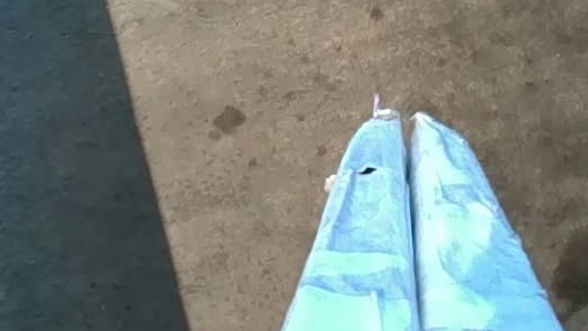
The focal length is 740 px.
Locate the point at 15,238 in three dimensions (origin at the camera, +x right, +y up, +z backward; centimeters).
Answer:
(-22.2, -5.9, -59.5)

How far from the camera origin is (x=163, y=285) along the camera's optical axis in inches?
23.05

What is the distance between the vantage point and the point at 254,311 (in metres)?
0.58

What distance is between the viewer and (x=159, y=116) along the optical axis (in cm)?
58.1

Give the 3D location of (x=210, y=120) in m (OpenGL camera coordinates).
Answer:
(-0.065, 0.034, -0.577)

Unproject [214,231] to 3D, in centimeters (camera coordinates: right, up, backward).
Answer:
(-6.2, -5.3, -58.0)

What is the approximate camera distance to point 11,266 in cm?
59.6

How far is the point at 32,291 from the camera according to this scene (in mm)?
596

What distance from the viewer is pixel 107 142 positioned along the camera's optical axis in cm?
58.6

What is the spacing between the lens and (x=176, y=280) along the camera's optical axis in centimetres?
58.4

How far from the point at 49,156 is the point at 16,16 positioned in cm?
11.3

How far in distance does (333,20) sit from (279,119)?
87 millimetres

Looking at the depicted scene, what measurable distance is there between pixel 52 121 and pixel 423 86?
29.2 cm

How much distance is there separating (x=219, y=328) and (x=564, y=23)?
0.36 m

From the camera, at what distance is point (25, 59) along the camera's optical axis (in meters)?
0.59

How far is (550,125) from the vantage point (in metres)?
0.55

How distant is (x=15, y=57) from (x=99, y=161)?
4.15 inches

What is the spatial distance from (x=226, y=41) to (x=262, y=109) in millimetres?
60
